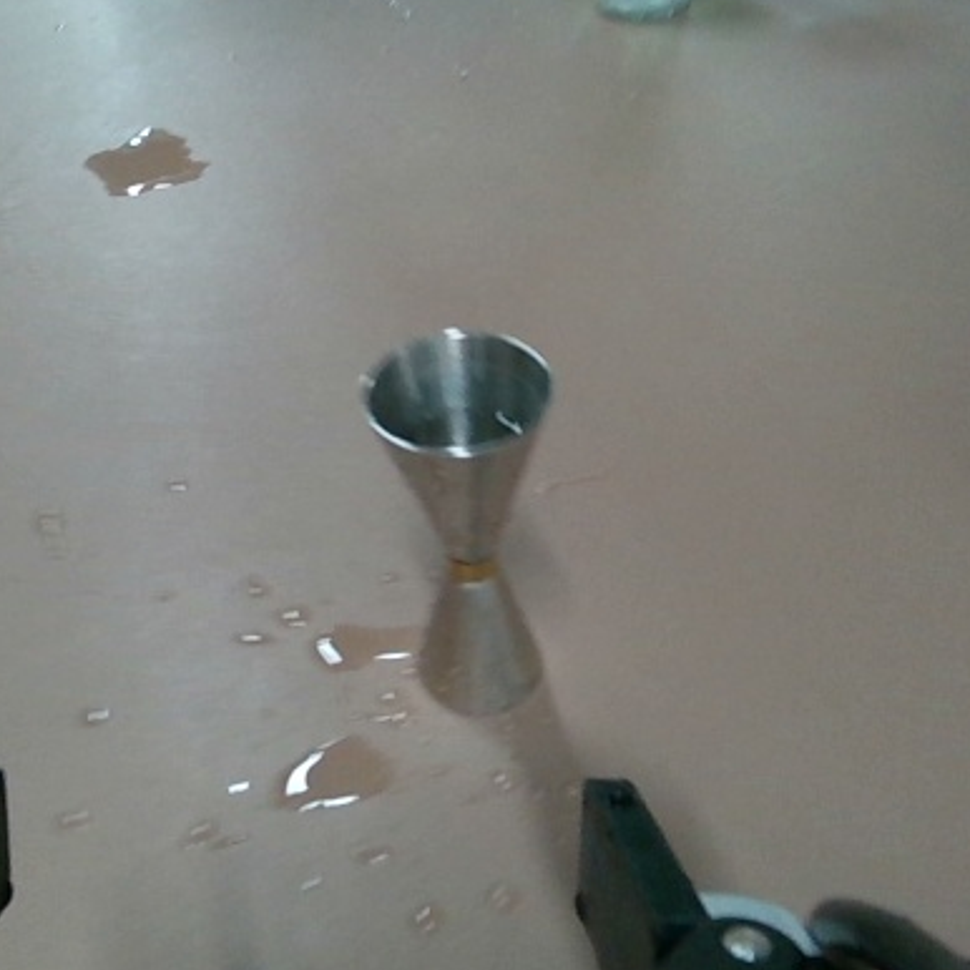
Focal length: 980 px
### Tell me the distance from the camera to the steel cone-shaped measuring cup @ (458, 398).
26.5 centimeters

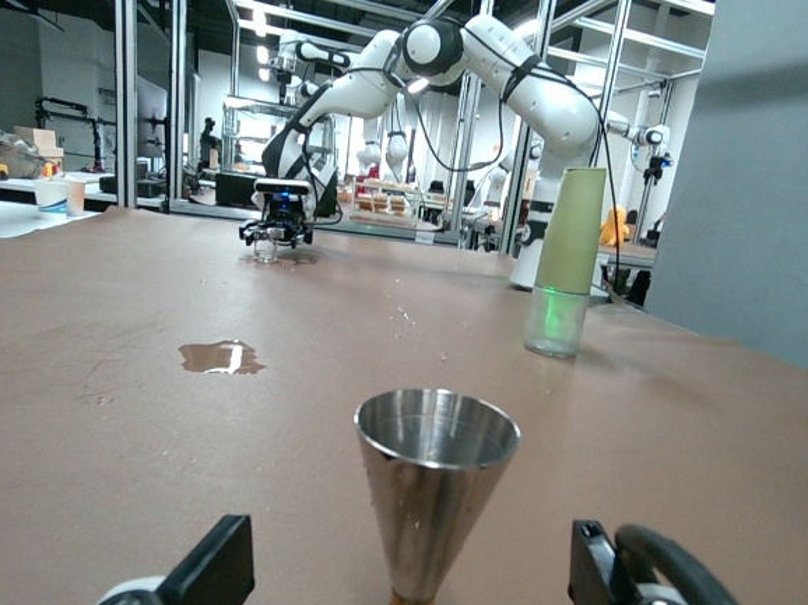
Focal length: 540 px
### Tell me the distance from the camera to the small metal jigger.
17.3 centimeters

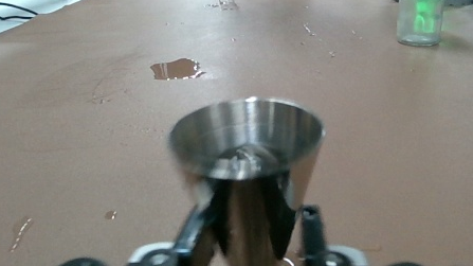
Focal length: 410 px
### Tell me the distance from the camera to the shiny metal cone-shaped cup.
13.6 centimeters

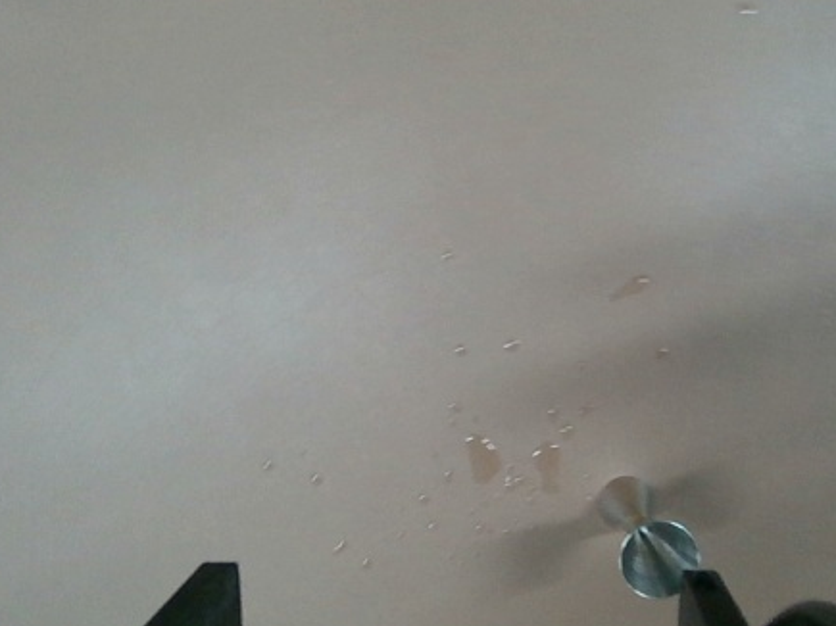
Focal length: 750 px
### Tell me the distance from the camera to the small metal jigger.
45.9 centimeters

